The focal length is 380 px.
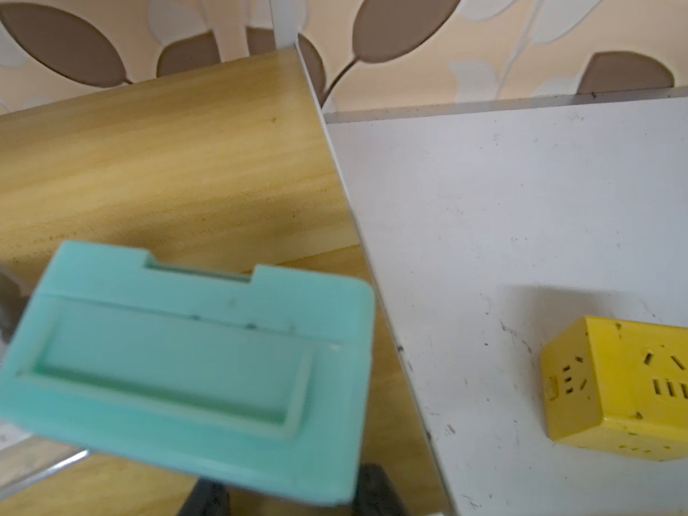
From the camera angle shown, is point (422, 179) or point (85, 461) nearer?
point (85, 461)

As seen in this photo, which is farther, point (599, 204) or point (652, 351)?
point (599, 204)

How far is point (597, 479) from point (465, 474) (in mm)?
76

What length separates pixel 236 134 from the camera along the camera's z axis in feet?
0.552

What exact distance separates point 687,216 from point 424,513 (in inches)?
14.71

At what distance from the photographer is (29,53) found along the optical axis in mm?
348

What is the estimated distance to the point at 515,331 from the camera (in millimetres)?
300

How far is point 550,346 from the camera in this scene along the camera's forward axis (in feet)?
0.913

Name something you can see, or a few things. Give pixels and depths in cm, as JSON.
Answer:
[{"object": "yellow cube", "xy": [638, 392], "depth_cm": 22.3}]

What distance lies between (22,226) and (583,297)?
358 mm

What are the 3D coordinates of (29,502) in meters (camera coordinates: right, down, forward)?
(-0.087, 0.063, 0.090)

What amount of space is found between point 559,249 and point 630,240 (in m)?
0.055

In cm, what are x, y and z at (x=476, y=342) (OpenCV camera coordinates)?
(9.3, 5.8, 29.4)

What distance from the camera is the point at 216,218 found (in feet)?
0.473

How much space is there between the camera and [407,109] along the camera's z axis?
43.7 centimetres

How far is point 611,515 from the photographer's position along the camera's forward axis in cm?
24.3

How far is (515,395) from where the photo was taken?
0.276m

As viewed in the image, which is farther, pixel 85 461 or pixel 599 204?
pixel 599 204
